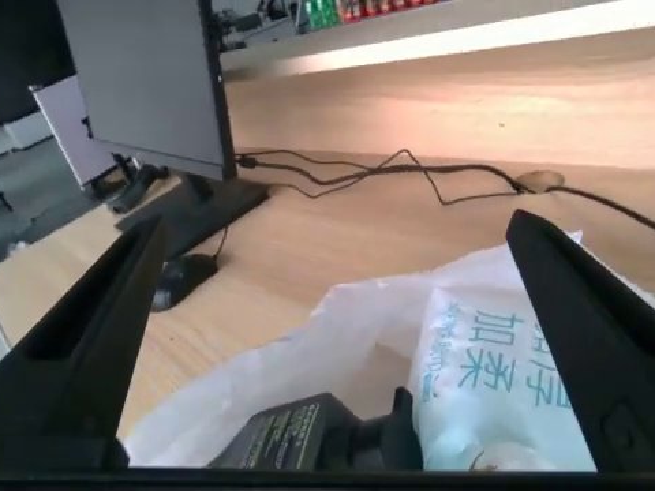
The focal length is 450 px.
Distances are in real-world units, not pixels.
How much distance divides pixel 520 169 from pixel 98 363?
0.510 metres

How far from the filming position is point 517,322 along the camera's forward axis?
0.779 ft

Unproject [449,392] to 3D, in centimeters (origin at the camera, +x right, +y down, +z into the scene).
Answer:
(5.9, 7.1, 21.8)

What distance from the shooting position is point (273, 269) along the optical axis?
0.480 metres

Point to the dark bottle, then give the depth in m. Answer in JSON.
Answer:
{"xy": [296, 437], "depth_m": 0.201}

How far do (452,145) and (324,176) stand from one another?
178mm

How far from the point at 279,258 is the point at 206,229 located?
150 millimetres

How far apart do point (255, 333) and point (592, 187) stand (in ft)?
1.148

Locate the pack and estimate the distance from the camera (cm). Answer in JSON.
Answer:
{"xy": [501, 382], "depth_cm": 21.1}

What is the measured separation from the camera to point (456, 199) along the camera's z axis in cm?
48.4

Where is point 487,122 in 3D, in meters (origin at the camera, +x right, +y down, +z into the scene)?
(0.182, -0.141, 0.518)

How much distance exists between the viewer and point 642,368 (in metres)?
0.077

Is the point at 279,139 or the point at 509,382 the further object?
the point at 279,139

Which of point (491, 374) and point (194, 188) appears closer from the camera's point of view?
point (491, 374)

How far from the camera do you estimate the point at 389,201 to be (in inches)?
20.70

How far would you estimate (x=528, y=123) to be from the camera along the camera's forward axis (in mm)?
489

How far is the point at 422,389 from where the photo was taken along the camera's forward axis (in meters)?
0.229

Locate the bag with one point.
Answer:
[378, 355]

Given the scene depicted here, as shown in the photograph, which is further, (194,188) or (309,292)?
(194,188)

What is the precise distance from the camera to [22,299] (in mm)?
613
